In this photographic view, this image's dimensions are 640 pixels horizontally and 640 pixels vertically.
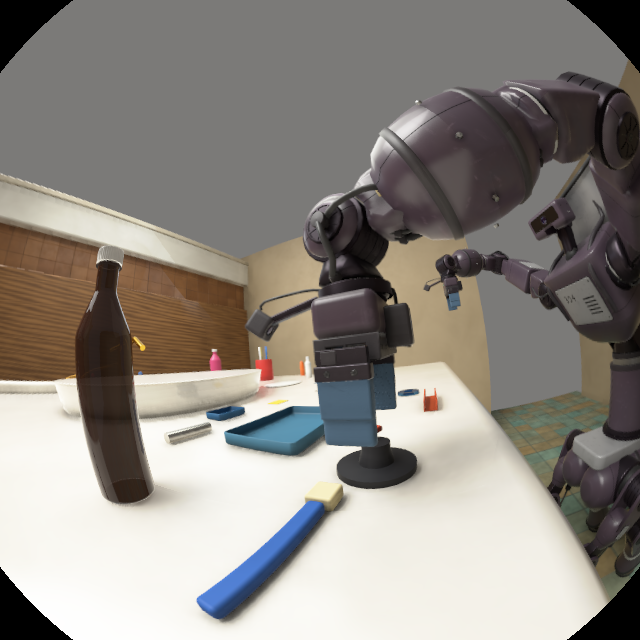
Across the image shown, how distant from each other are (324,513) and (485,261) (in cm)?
112.7

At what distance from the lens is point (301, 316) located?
2.63 metres

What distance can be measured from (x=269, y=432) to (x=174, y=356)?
1960 millimetres

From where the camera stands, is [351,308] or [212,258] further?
[212,258]

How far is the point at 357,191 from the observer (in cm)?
18.4

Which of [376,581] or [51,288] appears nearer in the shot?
[376,581]

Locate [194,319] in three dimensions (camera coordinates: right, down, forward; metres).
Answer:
(-1.247, -0.005, 2.203)

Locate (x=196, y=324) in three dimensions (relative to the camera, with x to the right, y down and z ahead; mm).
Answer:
(-1232, 45, 2218)

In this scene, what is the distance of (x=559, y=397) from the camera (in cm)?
186.1

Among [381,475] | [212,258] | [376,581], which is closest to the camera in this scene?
[376,581]

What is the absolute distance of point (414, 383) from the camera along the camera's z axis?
0.76 m

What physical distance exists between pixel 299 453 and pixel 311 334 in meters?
2.27

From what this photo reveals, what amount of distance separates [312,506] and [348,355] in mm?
127

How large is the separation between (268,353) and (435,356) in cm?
181.1

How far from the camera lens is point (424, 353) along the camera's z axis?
6.771 feet

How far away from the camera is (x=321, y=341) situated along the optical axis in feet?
0.61

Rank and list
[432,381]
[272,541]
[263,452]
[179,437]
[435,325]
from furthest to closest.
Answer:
[435,325] > [432,381] > [179,437] > [263,452] > [272,541]

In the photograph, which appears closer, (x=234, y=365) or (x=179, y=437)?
(x=179, y=437)

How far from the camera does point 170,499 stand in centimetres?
16.1

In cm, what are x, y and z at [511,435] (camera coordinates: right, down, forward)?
(172.9, 104.3, 154.5)

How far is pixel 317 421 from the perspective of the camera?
17.83 inches

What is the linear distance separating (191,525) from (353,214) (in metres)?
0.30

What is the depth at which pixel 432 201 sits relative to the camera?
146mm
